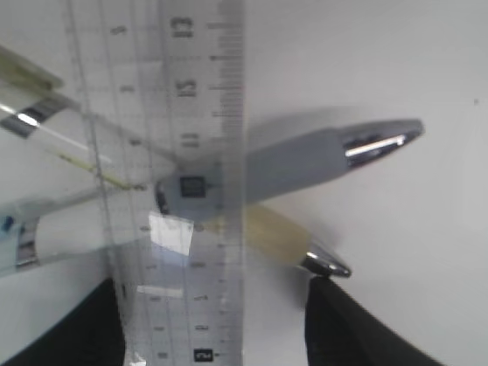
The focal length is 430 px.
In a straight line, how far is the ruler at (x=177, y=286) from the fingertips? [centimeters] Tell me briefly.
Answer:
Straight-line range from the fingertips to the ruler at (x=177, y=286): 2.4 centimeters.
